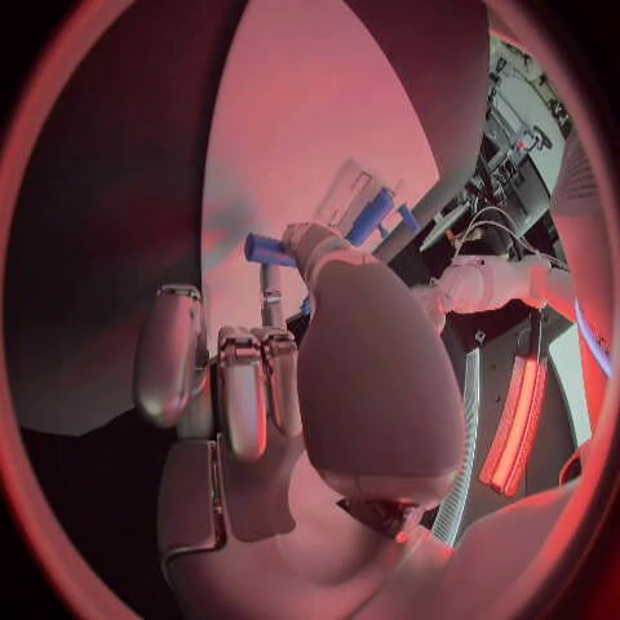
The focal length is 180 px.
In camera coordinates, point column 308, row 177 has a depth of 118 millimeters.
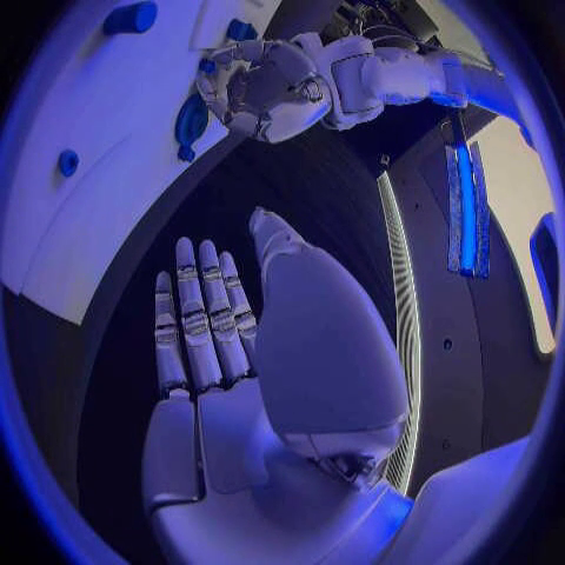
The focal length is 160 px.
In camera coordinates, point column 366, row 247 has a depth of 1484 millimeters.
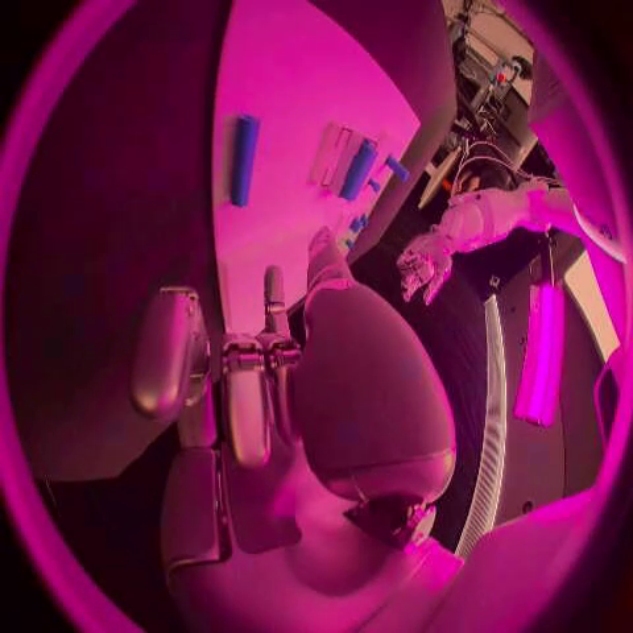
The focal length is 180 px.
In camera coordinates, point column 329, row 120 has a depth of 126 millimeters.
